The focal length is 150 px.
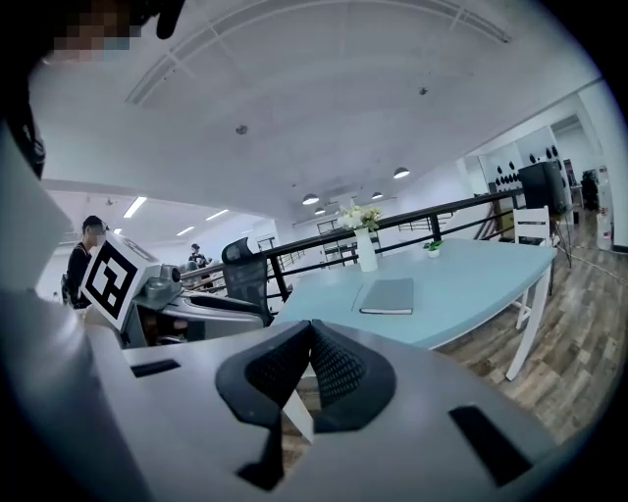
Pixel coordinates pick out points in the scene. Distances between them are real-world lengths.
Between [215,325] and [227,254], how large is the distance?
1.199 meters

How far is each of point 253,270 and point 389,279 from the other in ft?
2.977

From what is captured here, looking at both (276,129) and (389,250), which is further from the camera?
(276,129)

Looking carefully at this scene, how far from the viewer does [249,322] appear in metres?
0.141

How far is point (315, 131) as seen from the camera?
279.7 centimetres

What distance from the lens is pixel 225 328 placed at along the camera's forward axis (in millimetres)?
124

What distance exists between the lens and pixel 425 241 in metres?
1.087

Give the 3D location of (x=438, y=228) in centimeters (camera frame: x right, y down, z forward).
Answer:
(105.0, -17.0, 102.5)

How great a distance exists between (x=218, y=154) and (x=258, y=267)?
258.8cm

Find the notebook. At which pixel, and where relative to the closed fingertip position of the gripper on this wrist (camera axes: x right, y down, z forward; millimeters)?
(390, 295), offset (259, 100, 336)

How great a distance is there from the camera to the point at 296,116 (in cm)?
220.3

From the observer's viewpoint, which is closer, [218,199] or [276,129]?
[276,129]

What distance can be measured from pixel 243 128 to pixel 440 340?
3020 mm

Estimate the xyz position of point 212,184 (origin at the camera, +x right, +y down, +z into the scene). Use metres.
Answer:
(-2.015, -1.288, 2.495)

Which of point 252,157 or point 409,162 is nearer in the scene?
point 252,157

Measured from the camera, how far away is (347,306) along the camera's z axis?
483 mm

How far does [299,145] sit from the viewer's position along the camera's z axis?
3129 mm

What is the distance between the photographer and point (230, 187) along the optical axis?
9.756 feet
